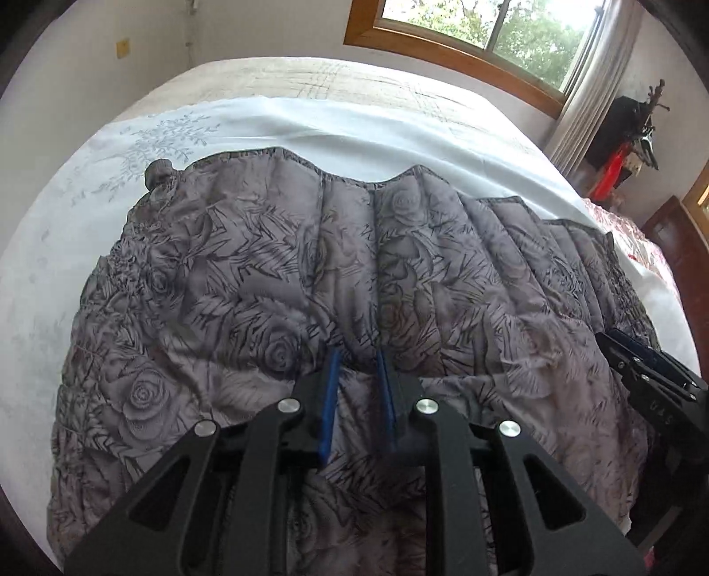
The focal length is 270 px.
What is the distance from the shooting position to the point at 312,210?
162mm

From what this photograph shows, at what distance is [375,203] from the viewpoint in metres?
0.183

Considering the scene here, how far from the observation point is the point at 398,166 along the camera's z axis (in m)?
0.248

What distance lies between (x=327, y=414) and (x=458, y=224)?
0.139m

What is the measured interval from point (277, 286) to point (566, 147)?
202.9 cm

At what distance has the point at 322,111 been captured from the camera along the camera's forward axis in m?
0.307

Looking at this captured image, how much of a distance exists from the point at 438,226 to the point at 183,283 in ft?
0.486

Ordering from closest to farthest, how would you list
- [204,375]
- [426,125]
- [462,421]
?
[462,421], [204,375], [426,125]

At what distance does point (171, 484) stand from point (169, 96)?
2.087ft

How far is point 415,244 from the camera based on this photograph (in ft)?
0.493

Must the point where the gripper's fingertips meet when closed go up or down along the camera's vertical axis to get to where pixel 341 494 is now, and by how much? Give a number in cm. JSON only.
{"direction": "down", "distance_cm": 4.4}

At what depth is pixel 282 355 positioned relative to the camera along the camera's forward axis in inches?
4.51

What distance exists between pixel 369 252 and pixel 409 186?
0.067 meters

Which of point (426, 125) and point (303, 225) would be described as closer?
point (303, 225)

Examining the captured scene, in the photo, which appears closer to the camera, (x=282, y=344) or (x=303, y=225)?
(x=282, y=344)

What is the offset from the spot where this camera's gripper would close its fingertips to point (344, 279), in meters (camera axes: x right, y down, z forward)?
(-0.005, -0.042, 0.008)

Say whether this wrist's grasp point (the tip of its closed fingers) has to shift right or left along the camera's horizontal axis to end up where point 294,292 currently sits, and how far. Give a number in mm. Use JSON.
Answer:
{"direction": "left", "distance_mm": 28}

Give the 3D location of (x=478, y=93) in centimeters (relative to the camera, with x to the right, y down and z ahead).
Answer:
(71.9, -115.2, 115.0)

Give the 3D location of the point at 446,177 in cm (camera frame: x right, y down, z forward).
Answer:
(9.5, -11.9, 25.4)

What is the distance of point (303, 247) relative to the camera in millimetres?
145

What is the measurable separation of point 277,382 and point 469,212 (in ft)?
0.550

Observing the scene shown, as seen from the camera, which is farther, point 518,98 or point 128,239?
point 518,98

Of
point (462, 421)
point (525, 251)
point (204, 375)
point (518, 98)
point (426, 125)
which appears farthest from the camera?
point (518, 98)

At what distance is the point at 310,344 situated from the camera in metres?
0.121

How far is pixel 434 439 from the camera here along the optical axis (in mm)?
66

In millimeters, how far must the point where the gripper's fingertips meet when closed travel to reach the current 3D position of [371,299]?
34

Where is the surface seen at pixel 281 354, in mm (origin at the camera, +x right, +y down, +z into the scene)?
(-32, 27, 115)
